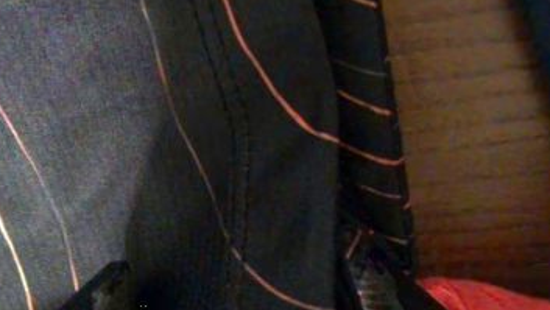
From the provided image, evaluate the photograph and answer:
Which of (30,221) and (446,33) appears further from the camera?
(30,221)

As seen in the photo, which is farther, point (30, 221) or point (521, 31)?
point (30, 221)

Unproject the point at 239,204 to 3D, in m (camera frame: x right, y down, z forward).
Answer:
(-0.007, 0.009, 0.092)

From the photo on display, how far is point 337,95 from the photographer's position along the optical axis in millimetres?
85

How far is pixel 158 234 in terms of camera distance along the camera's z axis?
9.8cm

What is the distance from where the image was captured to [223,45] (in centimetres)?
8.3

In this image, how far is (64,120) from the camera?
9.3 cm

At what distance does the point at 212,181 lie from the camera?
0.094 metres

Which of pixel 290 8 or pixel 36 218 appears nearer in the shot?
pixel 290 8

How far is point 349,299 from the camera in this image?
8.8cm

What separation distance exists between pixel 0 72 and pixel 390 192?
0.242 feet

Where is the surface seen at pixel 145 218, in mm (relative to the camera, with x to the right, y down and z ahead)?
(-25, 12, 99)

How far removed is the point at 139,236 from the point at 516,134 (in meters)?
0.071

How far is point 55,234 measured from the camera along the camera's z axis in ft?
0.339

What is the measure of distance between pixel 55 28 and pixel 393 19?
0.058 meters

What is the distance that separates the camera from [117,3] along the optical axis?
0.272 ft

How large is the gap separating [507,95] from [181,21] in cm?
5.5

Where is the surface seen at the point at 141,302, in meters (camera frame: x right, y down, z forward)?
(-0.026, 0.029, 0.100)

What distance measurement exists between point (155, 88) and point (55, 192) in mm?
31

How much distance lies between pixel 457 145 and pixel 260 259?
0.039 meters

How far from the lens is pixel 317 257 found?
8.7cm
